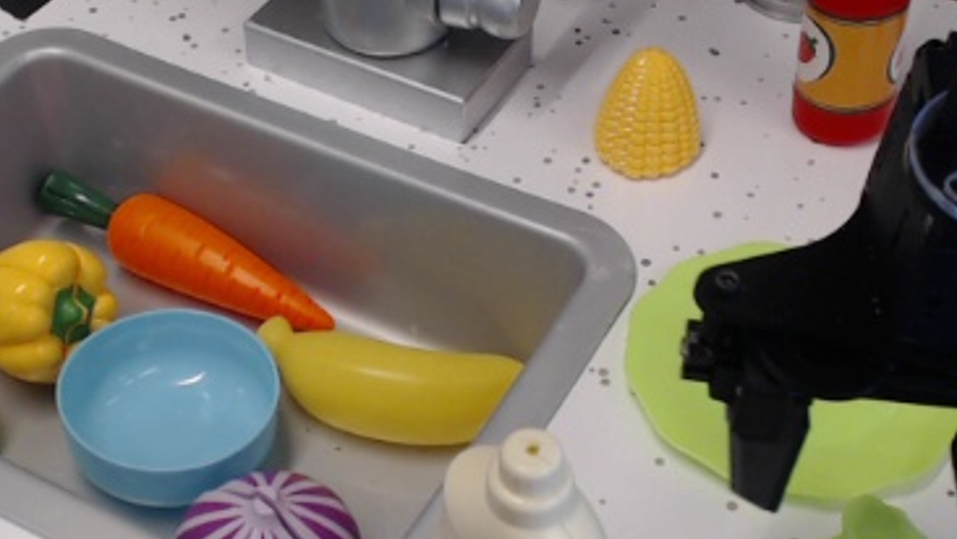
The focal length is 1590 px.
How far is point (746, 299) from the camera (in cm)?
32.3
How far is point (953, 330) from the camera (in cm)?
31.3
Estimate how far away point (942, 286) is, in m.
0.303
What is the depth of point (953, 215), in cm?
28.4
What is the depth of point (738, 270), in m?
0.328
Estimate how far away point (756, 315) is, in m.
0.321
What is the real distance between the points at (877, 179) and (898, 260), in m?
0.027
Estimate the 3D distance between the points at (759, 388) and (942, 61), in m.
0.075
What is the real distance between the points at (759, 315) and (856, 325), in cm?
2.0
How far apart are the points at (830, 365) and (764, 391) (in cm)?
1.8
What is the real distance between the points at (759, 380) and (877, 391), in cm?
3.0
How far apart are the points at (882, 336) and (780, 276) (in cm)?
2.4
